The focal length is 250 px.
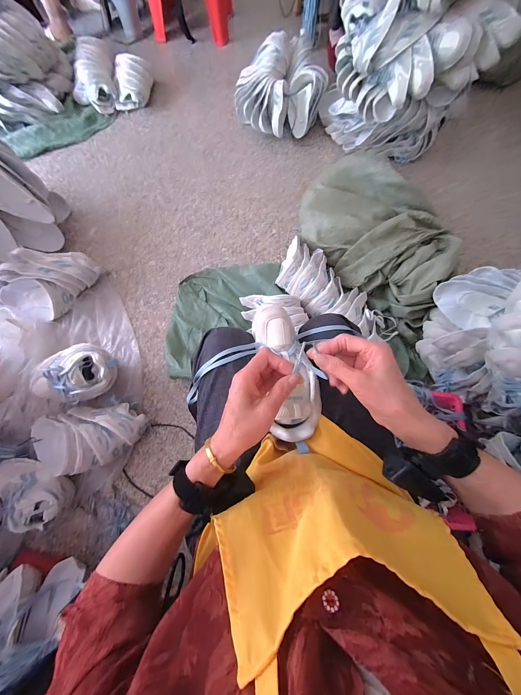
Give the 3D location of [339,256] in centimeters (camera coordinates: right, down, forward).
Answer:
(29.8, -34.4, 92.5)

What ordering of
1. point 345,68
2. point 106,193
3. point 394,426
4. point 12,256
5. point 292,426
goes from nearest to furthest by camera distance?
point 394,426
point 292,426
point 12,256
point 345,68
point 106,193

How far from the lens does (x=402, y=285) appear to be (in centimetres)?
87.0

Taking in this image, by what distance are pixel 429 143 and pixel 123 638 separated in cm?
172.7

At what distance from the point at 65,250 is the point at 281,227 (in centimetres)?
91.2

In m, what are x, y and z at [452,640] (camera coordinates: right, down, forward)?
(0.128, 0.196, 0.164)

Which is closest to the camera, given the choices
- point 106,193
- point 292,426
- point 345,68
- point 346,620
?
point 346,620

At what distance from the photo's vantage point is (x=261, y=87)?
43.68 inches

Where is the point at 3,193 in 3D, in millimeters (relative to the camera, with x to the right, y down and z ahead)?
(-862, -516, 822)

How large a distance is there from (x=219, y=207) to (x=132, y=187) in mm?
421

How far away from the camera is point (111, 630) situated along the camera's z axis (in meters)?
0.229

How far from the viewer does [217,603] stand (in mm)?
209

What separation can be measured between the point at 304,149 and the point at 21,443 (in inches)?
65.14

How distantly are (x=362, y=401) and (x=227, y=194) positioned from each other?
116.4 centimetres

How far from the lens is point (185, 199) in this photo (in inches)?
43.77

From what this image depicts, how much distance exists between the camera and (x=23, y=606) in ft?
1.824

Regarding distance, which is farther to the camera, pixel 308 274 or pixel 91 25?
pixel 91 25

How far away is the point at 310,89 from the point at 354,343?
1.400 metres

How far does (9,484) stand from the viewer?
2.163 feet

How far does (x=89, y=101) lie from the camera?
122.9 centimetres

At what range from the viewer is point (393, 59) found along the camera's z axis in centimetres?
82.3

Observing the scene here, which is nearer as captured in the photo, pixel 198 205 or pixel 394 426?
pixel 394 426

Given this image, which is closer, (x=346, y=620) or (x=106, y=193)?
(x=346, y=620)
